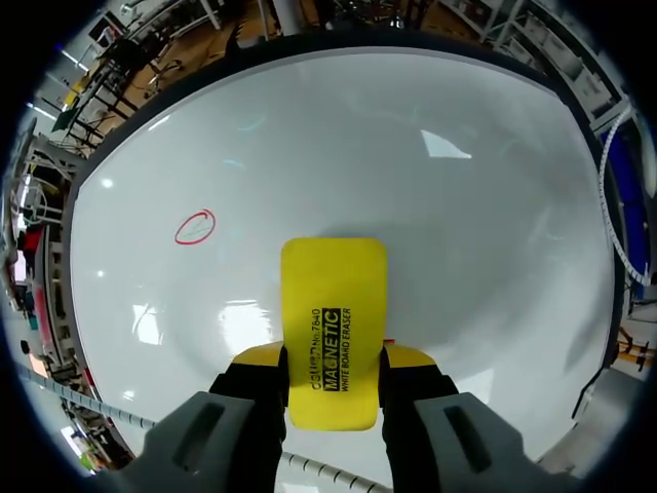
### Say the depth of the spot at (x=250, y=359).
80 mm

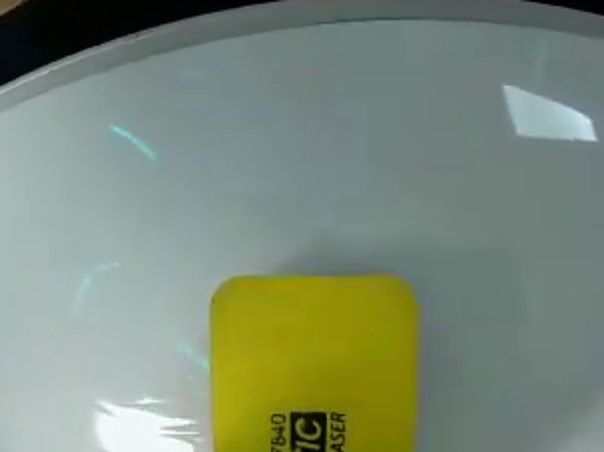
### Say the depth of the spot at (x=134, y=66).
152 mm

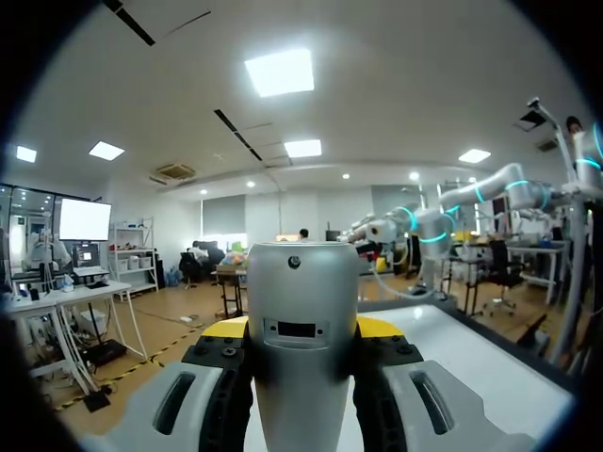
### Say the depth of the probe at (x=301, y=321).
72 mm

